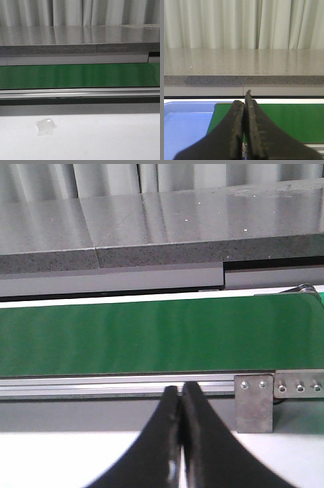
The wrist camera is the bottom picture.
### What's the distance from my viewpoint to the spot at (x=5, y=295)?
0.640m or so.

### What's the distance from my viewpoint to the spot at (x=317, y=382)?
0.263m or so.

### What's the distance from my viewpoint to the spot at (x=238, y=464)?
0.068m or so.

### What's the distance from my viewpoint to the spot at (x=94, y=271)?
0.583m or so.

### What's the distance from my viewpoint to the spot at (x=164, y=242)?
0.532m or so.

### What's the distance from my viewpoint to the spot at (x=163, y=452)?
0.074m or so.

